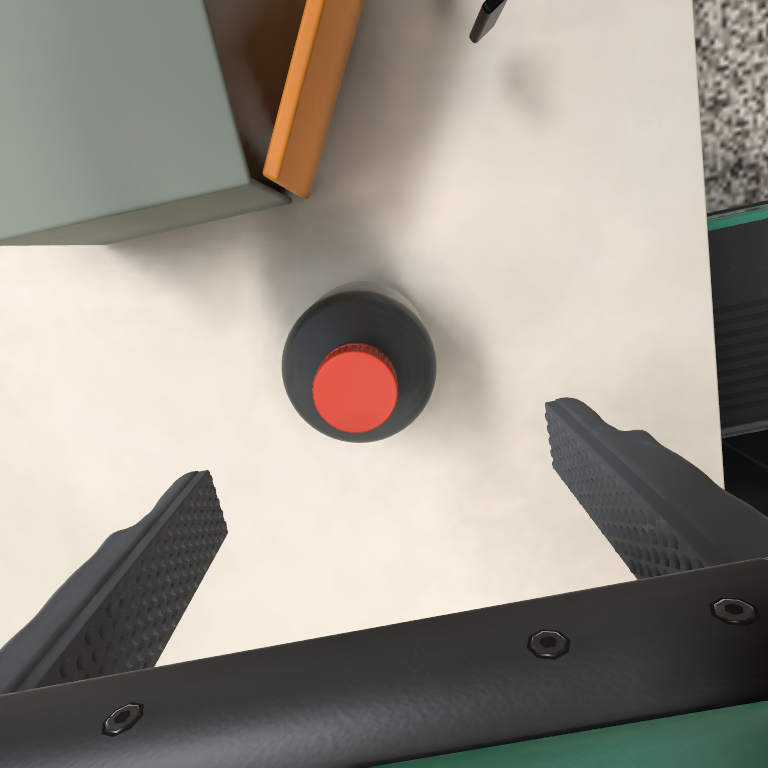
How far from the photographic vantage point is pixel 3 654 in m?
0.103

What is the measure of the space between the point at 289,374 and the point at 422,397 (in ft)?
0.238

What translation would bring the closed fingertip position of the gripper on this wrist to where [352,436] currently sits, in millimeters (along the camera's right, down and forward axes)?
(-16, 1, 121)

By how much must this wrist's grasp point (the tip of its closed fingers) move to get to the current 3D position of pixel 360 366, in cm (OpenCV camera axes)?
(-1.0, -3.6, 7.1)

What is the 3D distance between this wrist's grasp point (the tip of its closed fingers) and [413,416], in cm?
12.3

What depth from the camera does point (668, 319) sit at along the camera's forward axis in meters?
0.382

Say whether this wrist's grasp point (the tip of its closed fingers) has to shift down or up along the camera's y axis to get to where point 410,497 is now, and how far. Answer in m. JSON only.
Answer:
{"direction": "down", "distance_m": 0.056}

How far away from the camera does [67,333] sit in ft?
1.254

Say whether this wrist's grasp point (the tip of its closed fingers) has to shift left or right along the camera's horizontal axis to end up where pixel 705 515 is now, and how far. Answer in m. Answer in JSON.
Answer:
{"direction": "right", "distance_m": 0.057}

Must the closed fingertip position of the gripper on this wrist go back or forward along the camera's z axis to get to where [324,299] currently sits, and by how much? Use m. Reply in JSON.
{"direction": "forward", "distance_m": 0.111}

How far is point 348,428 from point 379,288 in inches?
4.03

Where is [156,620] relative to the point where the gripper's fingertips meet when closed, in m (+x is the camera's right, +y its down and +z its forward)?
(-0.054, 0.029, -0.050)

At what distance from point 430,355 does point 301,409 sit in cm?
7.6

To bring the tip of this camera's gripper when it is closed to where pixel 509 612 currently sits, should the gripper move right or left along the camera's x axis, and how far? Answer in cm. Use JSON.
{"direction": "right", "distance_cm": 1.6}

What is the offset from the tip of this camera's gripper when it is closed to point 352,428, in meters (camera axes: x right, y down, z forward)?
(-0.014, -0.007, 0.078)

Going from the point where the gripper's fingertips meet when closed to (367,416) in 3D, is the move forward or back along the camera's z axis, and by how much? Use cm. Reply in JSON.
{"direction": "forward", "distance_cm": 7.7}

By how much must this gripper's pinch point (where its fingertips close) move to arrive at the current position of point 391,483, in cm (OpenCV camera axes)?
(0.6, 4.5, 22.7)

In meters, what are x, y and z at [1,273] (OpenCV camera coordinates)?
(-0.256, -0.074, 0.372)

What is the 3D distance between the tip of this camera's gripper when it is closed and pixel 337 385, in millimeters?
81

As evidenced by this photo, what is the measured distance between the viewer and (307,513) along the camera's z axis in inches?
16.40
